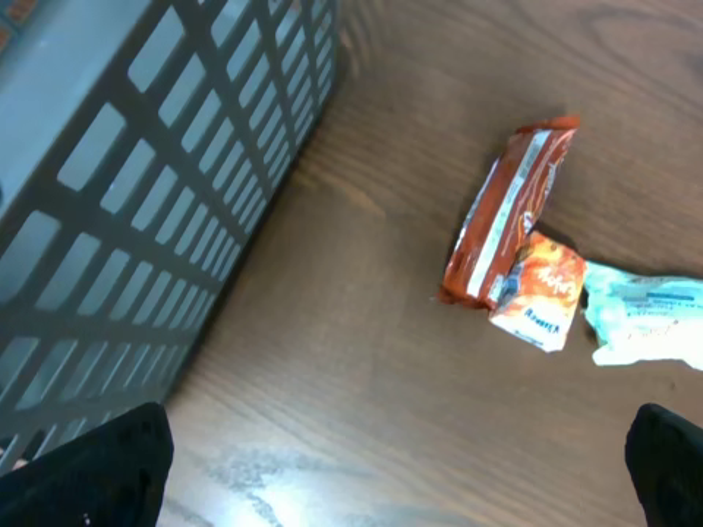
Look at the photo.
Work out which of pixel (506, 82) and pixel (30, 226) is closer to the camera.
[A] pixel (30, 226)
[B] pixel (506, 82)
[A]

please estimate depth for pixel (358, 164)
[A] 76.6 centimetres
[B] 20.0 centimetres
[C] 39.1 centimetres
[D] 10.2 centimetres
[C]

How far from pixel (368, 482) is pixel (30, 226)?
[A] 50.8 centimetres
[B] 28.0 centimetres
[B]

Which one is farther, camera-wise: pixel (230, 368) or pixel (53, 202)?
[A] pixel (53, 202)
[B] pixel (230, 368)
[B]

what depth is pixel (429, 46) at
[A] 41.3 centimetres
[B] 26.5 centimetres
[A]

